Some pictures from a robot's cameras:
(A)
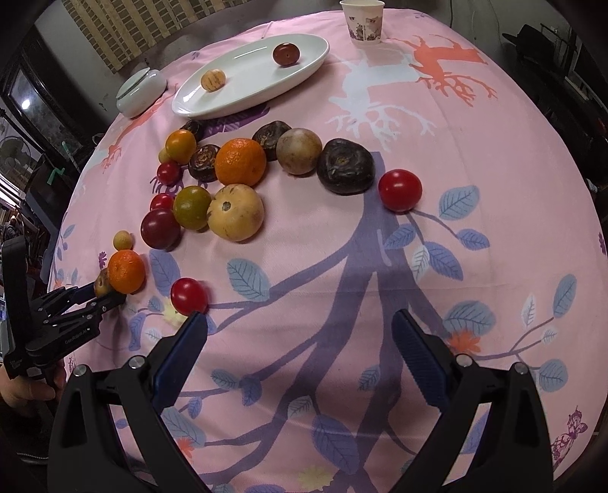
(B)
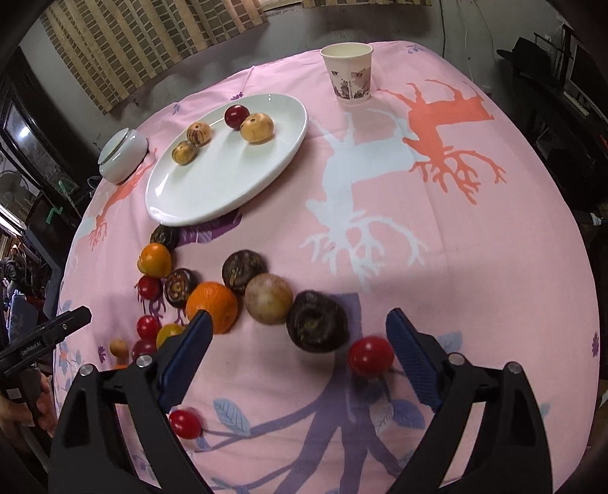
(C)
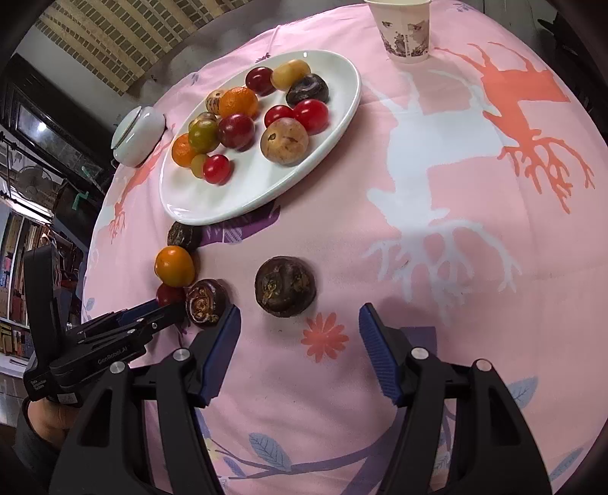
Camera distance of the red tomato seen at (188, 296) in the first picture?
160 millimetres
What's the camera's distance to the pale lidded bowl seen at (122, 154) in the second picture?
371 millimetres
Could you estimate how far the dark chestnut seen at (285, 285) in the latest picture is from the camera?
150 millimetres
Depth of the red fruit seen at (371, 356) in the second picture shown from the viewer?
139 millimetres
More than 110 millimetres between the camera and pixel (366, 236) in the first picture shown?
yes
